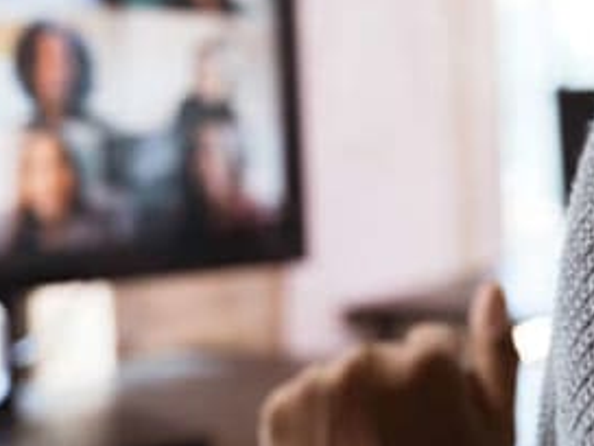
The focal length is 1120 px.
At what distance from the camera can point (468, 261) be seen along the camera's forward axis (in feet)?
7.80

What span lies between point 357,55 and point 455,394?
4.50 feet

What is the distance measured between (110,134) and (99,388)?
298 millimetres

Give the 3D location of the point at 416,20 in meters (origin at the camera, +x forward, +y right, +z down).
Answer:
(2.18, 0.23, -0.39)

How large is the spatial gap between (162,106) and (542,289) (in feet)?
2.58

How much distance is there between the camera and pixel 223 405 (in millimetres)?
1060

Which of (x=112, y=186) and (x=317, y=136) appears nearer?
(x=112, y=186)

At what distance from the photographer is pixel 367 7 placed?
2022 millimetres

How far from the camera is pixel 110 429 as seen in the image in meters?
0.94

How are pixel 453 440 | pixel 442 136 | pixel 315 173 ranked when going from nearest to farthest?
pixel 453 440
pixel 315 173
pixel 442 136

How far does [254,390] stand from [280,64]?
12.7 inches

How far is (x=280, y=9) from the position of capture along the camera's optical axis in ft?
3.59

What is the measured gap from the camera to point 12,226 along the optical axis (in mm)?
890

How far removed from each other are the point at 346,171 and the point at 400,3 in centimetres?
39

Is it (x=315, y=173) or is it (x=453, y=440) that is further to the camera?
(x=315, y=173)

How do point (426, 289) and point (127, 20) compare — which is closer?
point (127, 20)

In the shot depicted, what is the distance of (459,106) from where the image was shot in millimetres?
2364

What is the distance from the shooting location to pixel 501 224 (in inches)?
101

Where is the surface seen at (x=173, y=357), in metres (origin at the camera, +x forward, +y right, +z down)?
(1.32, -0.15, 0.16)

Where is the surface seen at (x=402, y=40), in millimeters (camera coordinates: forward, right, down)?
(2131, 196, -344)

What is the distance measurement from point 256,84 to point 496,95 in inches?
61.1

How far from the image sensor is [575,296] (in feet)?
1.32

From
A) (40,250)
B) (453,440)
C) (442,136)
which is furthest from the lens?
(442,136)
